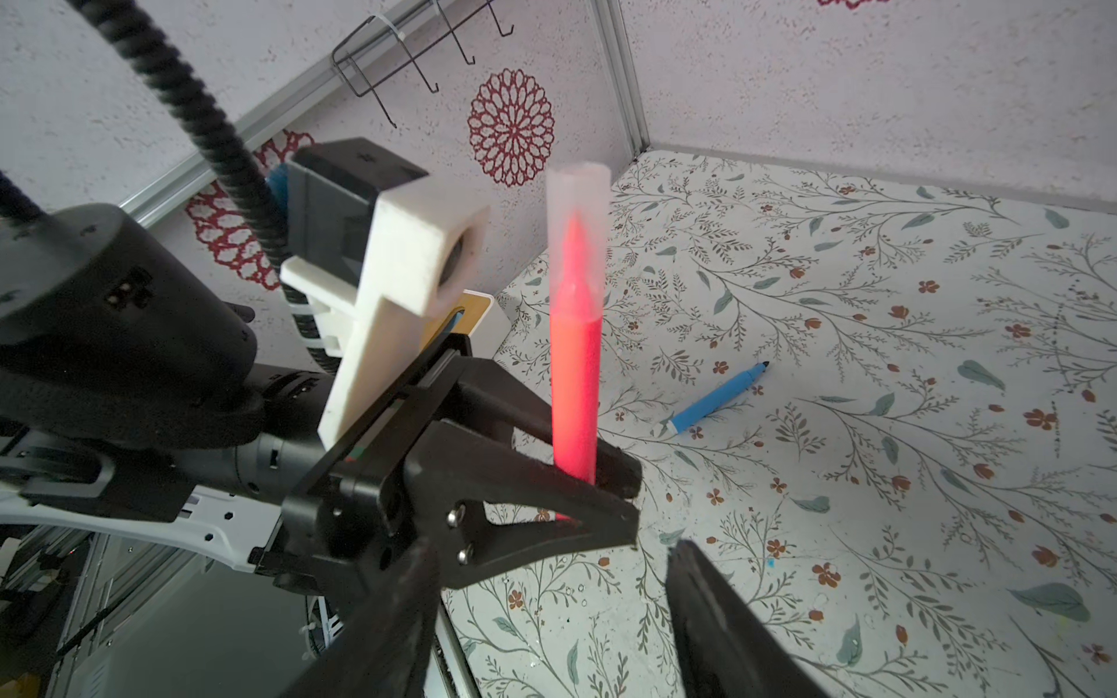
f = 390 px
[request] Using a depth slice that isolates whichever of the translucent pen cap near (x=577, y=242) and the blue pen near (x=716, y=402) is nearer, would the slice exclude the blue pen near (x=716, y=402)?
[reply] Yes.
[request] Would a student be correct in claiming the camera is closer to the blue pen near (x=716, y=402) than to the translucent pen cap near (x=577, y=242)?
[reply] No.
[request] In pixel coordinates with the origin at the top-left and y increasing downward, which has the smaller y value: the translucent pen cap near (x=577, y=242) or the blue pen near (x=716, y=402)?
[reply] The translucent pen cap.
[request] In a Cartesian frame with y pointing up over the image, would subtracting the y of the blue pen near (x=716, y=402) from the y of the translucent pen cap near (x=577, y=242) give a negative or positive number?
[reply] Positive.
